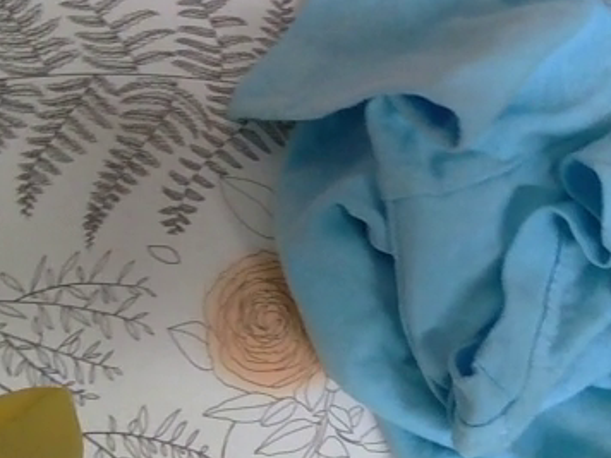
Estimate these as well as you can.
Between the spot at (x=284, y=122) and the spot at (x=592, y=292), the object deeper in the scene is the spot at (x=284, y=122).
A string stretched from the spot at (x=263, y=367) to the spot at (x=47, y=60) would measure 109 mm.
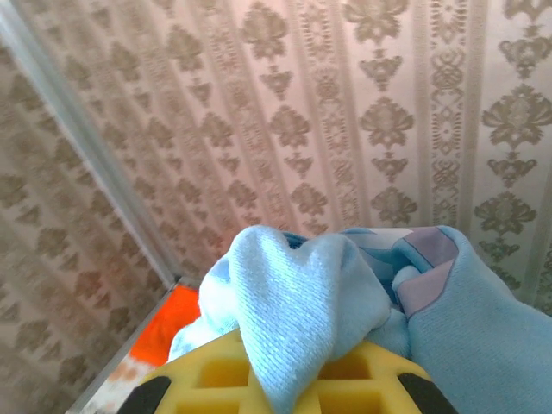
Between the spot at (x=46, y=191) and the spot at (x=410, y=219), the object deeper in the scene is the spot at (x=46, y=191).
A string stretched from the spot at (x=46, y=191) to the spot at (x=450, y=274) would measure 799 mm.
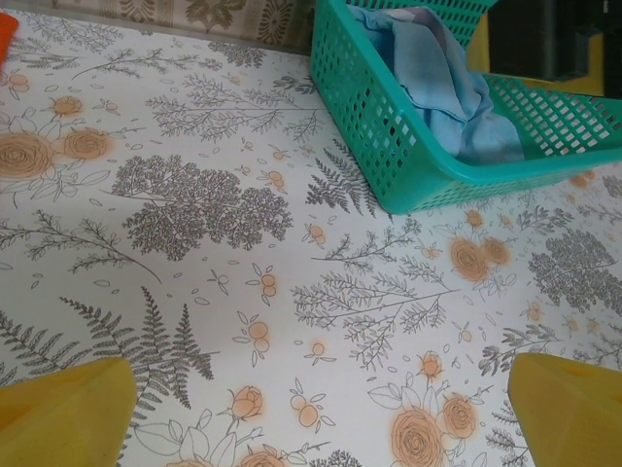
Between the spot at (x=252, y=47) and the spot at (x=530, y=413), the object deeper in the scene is the spot at (x=252, y=47).
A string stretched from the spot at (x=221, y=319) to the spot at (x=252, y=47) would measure 299 mm.
